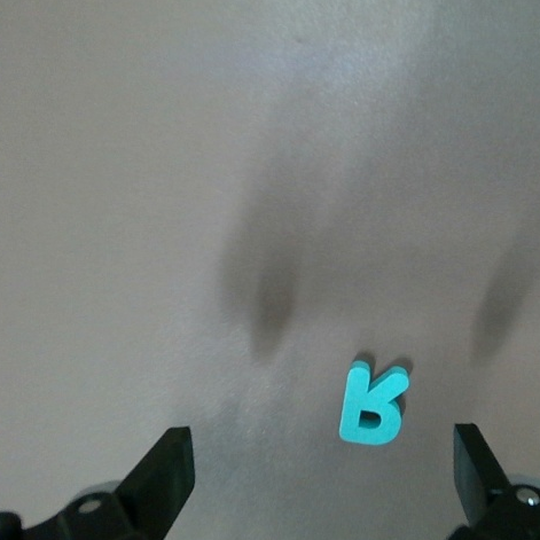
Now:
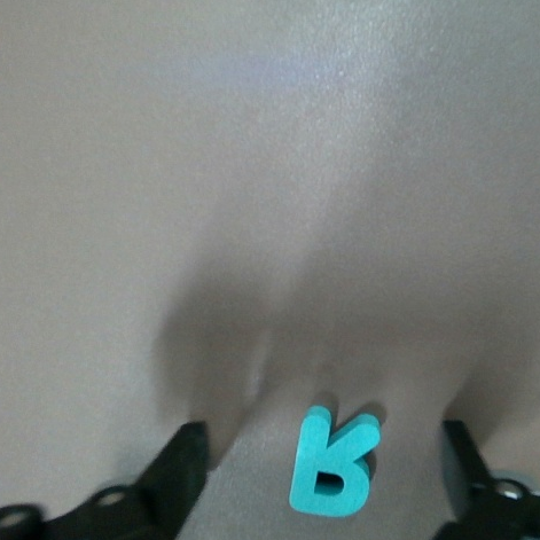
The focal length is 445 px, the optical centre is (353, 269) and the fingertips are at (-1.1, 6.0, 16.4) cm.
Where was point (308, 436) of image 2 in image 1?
[353, 384]
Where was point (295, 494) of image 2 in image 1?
[343, 428]
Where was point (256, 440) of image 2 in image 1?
[311, 388]
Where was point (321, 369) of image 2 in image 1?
[361, 332]
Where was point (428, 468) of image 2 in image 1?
[446, 407]
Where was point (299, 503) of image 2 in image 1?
[347, 435]
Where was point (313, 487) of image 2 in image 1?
[357, 422]
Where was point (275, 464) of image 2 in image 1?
[327, 405]
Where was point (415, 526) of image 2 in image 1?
[436, 456]
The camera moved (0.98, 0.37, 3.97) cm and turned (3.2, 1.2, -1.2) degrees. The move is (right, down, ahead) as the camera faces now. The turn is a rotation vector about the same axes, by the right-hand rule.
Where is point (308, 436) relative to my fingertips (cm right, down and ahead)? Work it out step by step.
Match in image 1: (353, 384)
Lens distortion: small
Corrected for the turn = (353, 384) rotated by (-3.2, -1.2, 1.2) degrees = (341, 411)
Disparity in x = 341 - 308 = 33 px
Pixels from centre = 341 - 353 = -12 px
Depth = (focal length * move right - pixels from centre * move ahead) / disparity = (445 * 0.98 - (-12) * 3.97) / 33 = (436.1 - (-47.64)) / 33 = 483.74 / 33 = 14.7 cm
Right of the camera = (x - centre x) * depth / focal length = (308 - 353) * 14.7 / 445 = -1.5 cm
Down from the camera = (y - centre y) * depth / focal length = (436 - 269) * 14.7 / 445 = 5.5 cm
Offset = (right, down, depth) - fingertips = (-1.5, 5.5, 14.7) - (-1.1, 6.0, 16.4) = (-0.4, -0.5, -1.7) cm
Between the fingers? yes
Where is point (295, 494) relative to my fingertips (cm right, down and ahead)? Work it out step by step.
Match in image 1: (343, 428)
Lens distortion: small
Corrected for the turn = (343, 428) rotated by (-3.2, -1.2, 1.2) degrees = (330, 456)
Disparity in y = 456 - 494 = -38 px
Pixels from centre = 456 - 269 = 187 px
Depth = (focal length * move down - pixels from centre * move ahead) / disparity = (445 * 0.37 - 187 * 3.97) / (-38) = (164.65 - 742.39) / (-38) = -577.74 / (-38) = 15.2 cm
Right of the camera = (x - centre x) * depth / focal length = (295 - 353) * 15.2 / 445 = -2.0 cm
Down from the camera = (y - centre y) * depth / focal length = (494 - 269) * 15.2 / 445 = 7.7 cm
Offset = (right, down, depth) - fingertips = (-2.0, 7.7, 15.2) - (-1.1, 6.0, 16.4) = (-0.9, 1.7, -1.2) cm
Between the fingers? maybe
